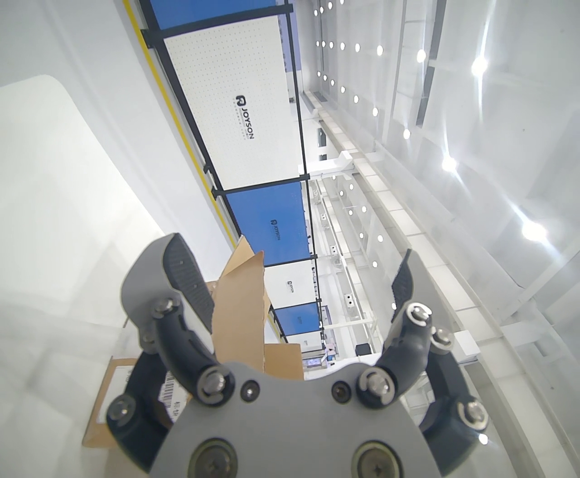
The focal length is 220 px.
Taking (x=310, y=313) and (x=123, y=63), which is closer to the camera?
(x=123, y=63)

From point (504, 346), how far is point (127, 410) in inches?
244.49

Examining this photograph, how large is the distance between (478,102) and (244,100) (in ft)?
14.779

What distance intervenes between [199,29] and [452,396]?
2444 mm

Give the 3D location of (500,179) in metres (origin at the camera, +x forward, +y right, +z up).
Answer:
(3.788, 3.778, 1.091)

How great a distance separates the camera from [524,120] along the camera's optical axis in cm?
316.7

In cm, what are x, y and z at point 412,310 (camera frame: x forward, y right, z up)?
(8.1, 4.4, -2.7)

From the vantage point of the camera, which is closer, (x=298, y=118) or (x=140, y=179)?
(x=140, y=179)

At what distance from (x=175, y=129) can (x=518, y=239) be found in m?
5.555

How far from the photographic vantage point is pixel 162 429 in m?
0.065

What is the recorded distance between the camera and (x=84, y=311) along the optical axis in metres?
0.297

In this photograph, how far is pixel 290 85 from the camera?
1.976m

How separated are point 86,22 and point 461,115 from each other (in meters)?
5.668

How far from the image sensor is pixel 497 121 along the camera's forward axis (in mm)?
3581

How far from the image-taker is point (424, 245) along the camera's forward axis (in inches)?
218.37

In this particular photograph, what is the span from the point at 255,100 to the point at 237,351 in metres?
2.262

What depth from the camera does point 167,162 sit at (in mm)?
1720

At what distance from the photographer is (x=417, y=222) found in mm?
5885

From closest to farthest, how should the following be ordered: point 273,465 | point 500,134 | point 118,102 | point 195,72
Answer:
point 273,465 < point 118,102 < point 195,72 < point 500,134

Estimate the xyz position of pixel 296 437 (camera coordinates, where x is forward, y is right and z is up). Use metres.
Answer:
(0.050, 0.000, -0.048)

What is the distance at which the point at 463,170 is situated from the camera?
446.7cm

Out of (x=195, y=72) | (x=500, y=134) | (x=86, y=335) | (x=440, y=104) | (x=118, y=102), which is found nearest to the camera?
(x=86, y=335)

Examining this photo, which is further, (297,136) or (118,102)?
(297,136)
